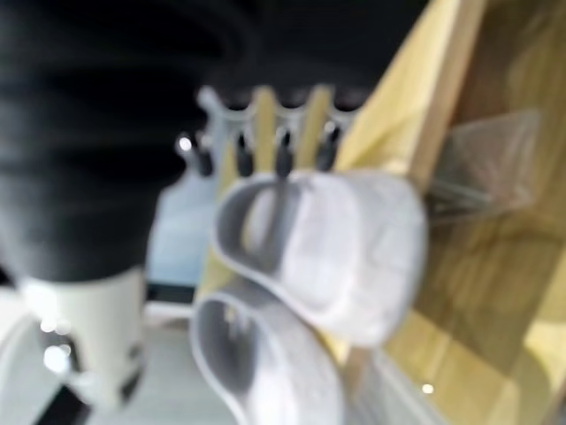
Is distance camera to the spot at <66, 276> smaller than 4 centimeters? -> No
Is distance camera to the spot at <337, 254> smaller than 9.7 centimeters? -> No
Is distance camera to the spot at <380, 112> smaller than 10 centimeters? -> No
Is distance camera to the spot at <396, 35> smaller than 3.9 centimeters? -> No
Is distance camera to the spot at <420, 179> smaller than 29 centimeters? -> Yes
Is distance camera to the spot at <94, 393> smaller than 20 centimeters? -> Yes
